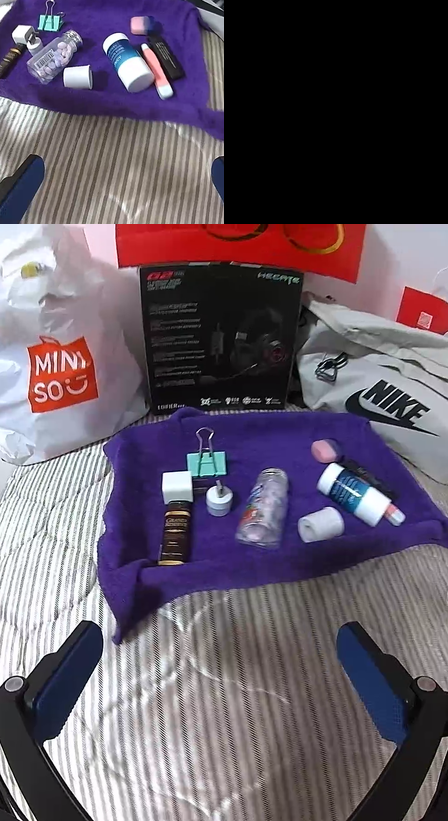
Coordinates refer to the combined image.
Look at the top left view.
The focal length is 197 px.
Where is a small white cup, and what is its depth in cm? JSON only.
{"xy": [78, 76], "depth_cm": 22.4}
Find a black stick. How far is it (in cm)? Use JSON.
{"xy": [167, 57], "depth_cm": 25.7}
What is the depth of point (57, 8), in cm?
32.2
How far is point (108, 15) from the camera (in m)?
0.318
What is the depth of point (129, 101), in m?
0.200
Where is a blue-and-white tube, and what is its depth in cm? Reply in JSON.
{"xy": [127, 62], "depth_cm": 22.2}
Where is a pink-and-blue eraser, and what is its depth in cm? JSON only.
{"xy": [142, 24], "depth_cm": 28.2}
